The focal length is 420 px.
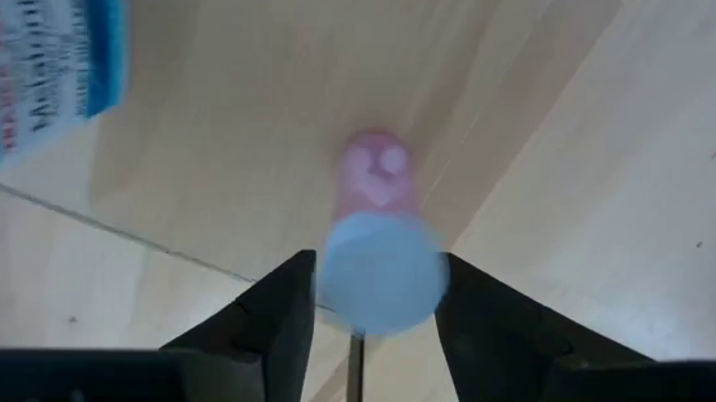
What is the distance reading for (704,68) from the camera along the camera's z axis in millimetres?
167

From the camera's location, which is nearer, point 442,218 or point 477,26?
point 477,26

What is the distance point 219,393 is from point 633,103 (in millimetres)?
192

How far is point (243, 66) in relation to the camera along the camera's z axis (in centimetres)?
12.8

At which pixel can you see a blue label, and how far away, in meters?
[25,57], 0.085 meters

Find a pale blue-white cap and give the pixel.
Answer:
(379, 258)

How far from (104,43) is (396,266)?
9.9 cm

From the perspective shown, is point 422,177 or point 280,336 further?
point 422,177

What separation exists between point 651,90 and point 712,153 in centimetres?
4.2

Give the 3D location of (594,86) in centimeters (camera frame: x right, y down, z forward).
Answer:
(9.5, -4.6, 17.2)

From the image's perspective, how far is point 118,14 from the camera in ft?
0.37

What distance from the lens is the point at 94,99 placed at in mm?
116

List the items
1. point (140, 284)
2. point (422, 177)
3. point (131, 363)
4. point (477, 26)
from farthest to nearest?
point (140, 284)
point (422, 177)
point (477, 26)
point (131, 363)

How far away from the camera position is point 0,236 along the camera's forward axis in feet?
0.73

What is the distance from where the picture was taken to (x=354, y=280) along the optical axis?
0.301 ft

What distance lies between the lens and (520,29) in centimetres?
11.9

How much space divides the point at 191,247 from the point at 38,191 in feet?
0.20

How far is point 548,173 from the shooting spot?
0.19 m

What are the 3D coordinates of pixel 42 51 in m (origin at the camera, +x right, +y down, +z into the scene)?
(-0.071, -0.034, 0.090)
